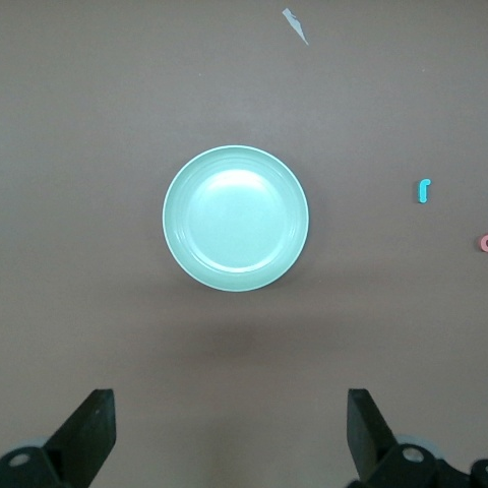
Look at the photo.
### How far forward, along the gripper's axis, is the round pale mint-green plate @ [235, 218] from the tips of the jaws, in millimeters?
Approx. 393 millimeters

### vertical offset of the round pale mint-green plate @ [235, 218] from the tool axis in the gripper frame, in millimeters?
Up by 70 millimeters

